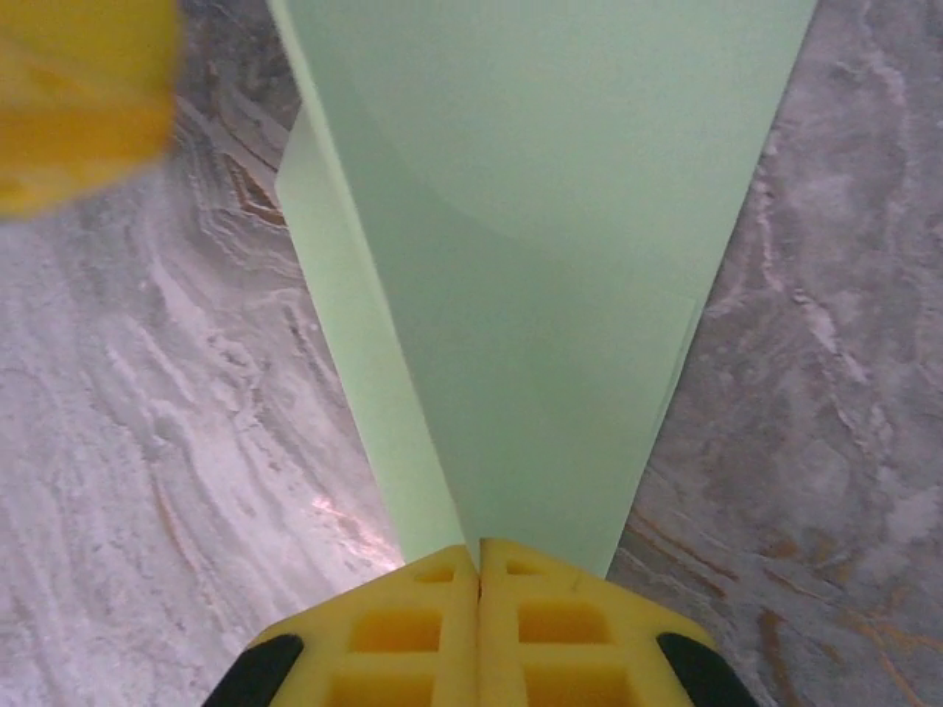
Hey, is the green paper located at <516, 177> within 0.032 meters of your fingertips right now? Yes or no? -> No
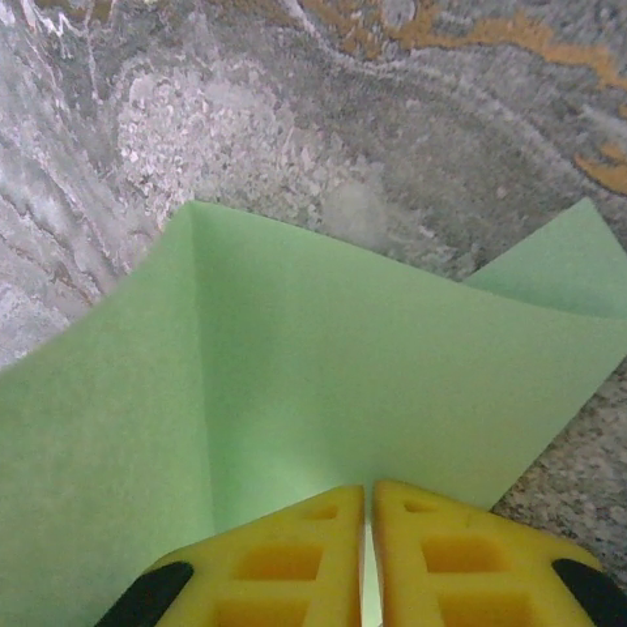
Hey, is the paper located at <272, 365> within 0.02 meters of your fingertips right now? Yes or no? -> No
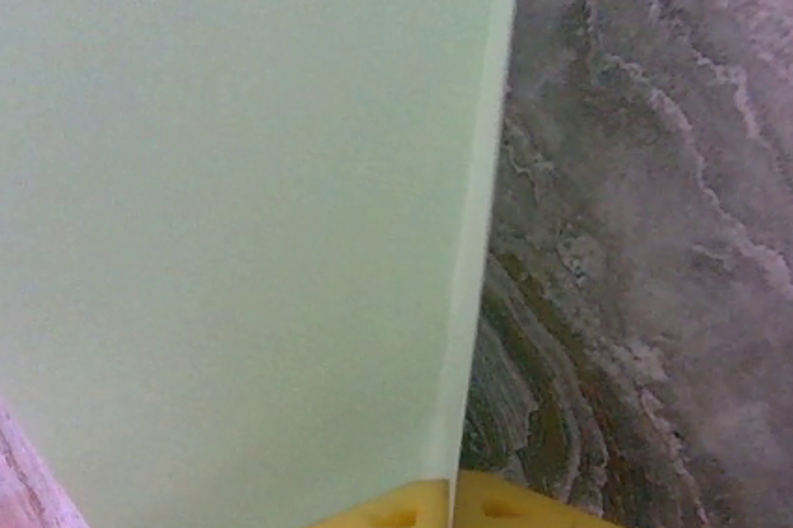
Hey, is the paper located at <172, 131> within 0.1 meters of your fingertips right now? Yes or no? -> Yes
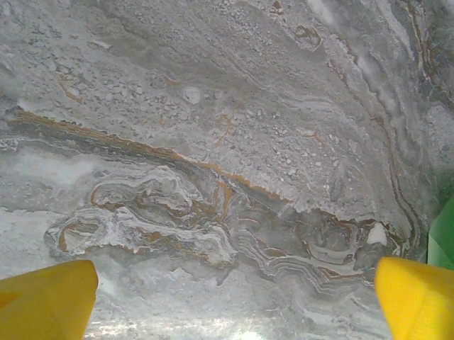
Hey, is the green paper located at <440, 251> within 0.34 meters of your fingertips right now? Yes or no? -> Yes
